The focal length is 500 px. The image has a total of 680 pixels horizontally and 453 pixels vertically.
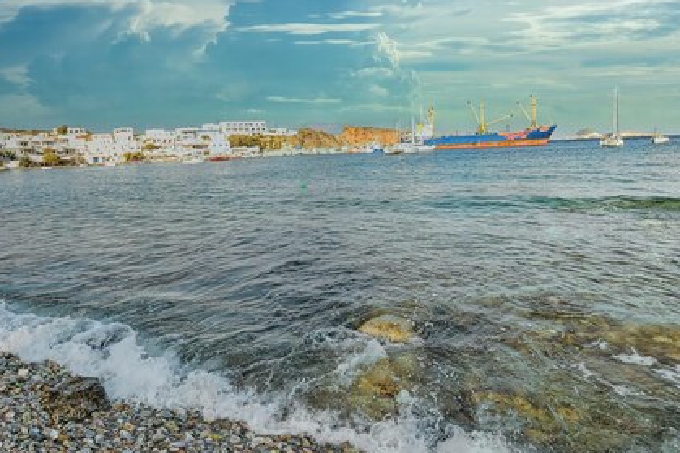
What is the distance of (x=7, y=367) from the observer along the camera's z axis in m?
9.54

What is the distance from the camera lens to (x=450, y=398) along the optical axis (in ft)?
30.3

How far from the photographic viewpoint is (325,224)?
31326mm

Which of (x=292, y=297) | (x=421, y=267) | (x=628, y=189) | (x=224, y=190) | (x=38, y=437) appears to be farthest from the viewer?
(x=224, y=190)

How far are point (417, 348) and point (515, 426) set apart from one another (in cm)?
316

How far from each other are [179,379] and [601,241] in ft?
67.5

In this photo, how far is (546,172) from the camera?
69255 mm

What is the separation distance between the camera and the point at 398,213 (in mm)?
35505

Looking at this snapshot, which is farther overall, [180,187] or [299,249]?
[180,187]

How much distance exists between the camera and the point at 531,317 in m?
13.3

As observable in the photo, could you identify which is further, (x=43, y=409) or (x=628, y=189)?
(x=628, y=189)

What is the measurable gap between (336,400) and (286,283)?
8515mm

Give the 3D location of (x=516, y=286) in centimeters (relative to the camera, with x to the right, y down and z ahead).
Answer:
(537, 186, 1608)

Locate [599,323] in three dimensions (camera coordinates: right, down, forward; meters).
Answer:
(6.21, 2.37, 12.84)

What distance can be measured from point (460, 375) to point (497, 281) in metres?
7.24

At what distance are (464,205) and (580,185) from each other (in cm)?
1852

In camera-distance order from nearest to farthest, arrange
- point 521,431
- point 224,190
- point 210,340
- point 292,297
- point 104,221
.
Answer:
point 521,431
point 210,340
point 292,297
point 104,221
point 224,190

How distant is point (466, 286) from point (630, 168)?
226 ft

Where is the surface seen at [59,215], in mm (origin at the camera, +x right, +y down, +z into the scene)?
(-23729, -940, 39593)

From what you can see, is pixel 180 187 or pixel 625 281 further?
pixel 180 187

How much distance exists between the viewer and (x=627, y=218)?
100ft

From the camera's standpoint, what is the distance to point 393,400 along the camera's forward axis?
9.10 metres

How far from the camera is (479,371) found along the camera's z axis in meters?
10.3
